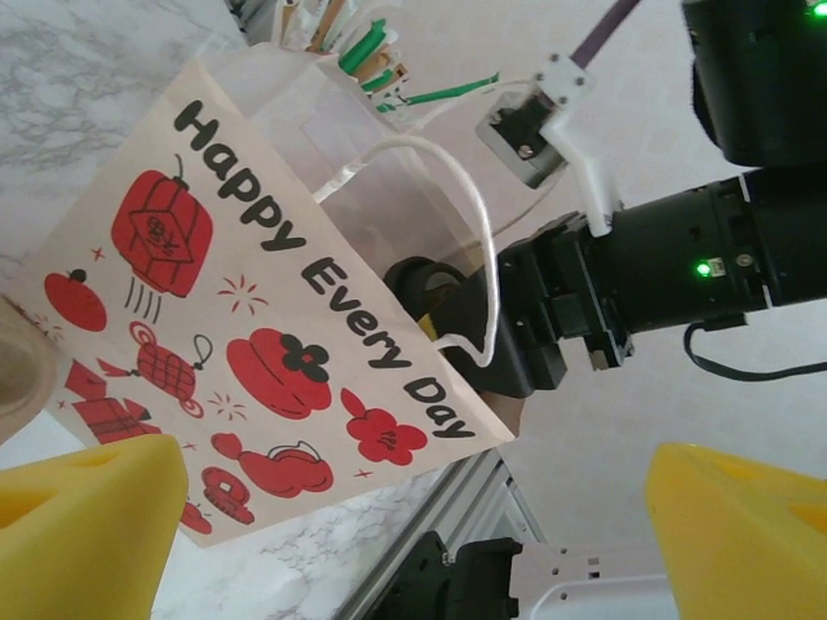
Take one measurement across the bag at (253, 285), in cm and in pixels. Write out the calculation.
Actual span ≈ 24.7 cm
Opposite edges: (61, 350), (458, 217)
Span in the image = √((458 - 61)² + (350 - 217)²) = 419 px
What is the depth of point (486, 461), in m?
0.71
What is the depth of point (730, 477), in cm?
7.6
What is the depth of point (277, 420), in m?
0.27
